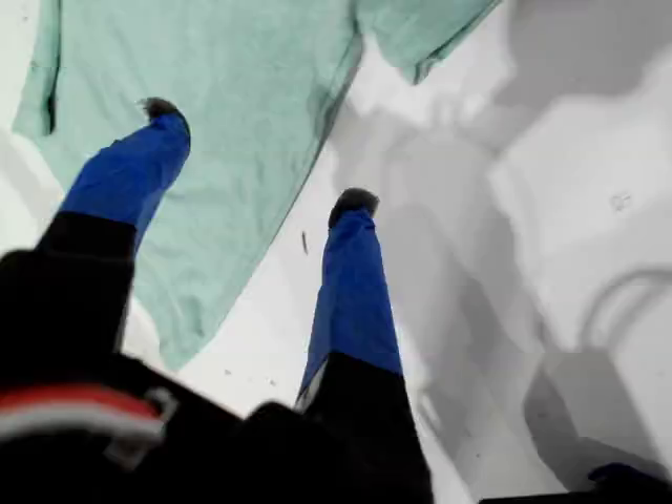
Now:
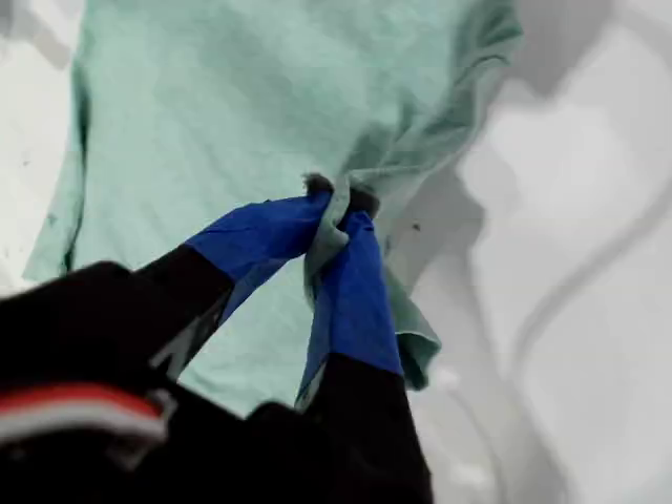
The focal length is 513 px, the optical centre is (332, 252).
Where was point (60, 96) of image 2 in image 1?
out of view
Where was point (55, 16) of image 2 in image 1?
out of view
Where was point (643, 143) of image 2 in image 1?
out of view
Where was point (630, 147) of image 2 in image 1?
out of view
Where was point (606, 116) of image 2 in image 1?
out of view
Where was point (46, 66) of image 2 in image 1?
out of view
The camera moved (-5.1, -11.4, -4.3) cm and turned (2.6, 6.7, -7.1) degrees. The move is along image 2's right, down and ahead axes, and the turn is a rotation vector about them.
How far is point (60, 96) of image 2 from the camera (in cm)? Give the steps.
Same point in image 1: out of view, so can't triangulate
Depth by eye ≈ 42.2 cm
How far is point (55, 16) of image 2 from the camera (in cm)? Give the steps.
Same point in image 1: out of view, so can't triangulate
Depth by eye ≈ 41.5 cm
